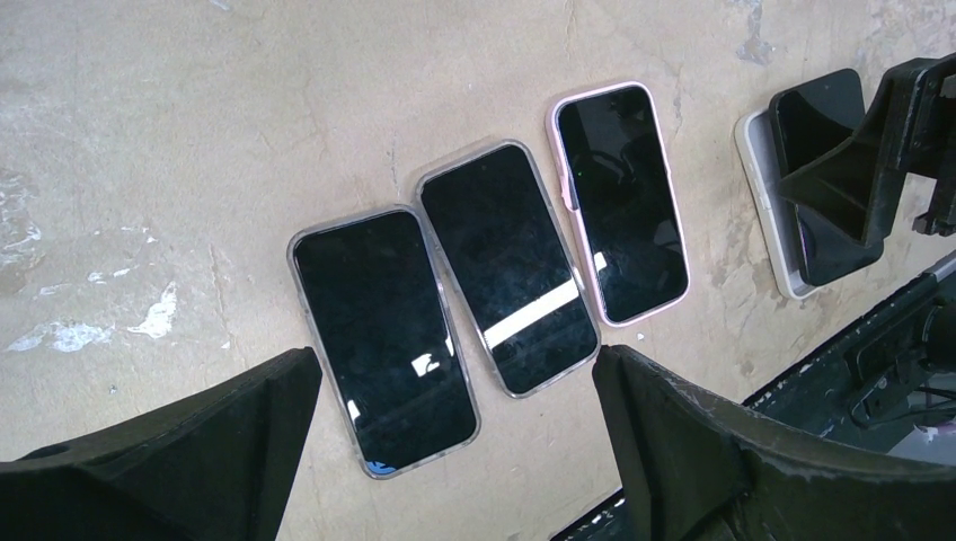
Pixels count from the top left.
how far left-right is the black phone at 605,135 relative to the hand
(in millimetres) 84 millimeters to the right.
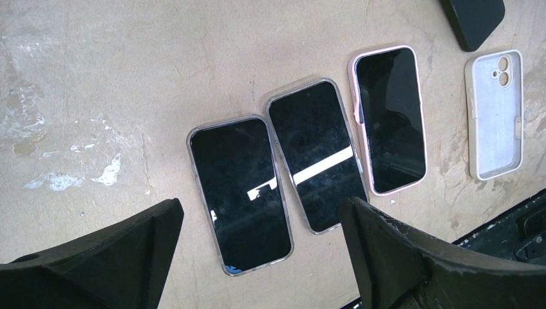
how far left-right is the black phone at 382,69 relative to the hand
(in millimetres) 114 millimeters to the right.
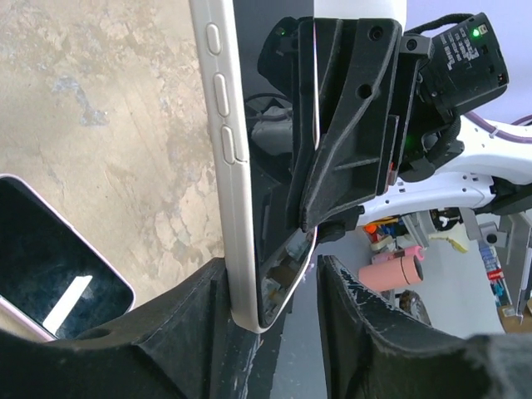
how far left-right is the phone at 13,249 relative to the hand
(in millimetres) 198 millimeters to the left.
